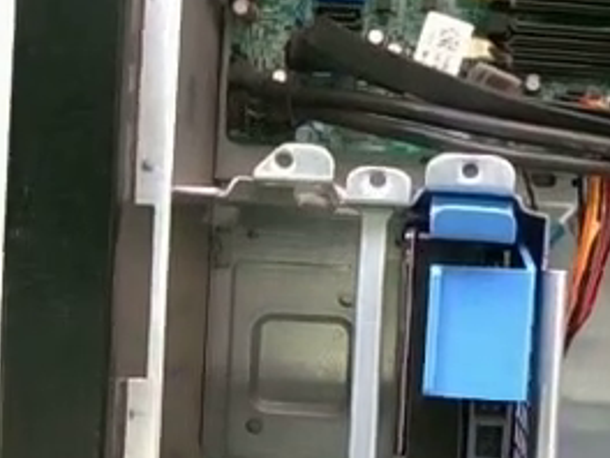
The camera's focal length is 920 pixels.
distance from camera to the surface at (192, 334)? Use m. 0.314 metres
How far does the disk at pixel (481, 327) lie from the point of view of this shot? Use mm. 177 millimetres
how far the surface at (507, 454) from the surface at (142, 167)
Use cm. 9.1 centimetres
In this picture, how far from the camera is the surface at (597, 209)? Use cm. 25.6 centimetres
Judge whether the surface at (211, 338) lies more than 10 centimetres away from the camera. yes
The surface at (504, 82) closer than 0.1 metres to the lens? no
